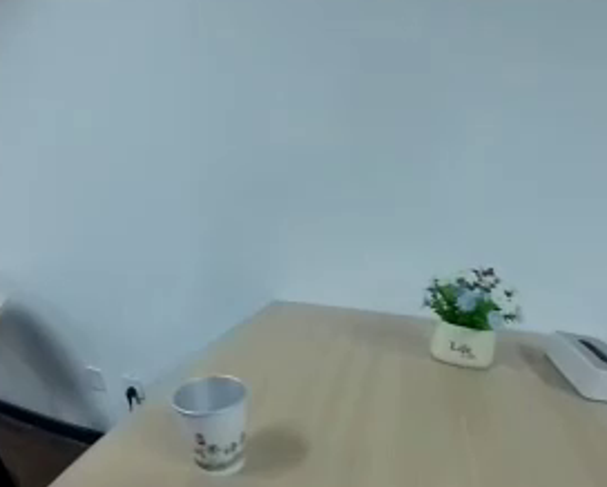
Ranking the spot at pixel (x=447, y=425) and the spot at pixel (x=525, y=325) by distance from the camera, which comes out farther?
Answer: spot at pixel (x=525, y=325)
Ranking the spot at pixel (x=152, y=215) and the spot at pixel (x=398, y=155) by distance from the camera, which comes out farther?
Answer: spot at pixel (x=152, y=215)
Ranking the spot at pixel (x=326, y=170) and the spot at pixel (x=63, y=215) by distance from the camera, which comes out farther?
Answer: spot at pixel (x=63, y=215)
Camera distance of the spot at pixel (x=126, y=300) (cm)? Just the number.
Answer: 111.5
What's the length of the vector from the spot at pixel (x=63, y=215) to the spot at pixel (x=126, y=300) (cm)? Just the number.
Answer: 39.7
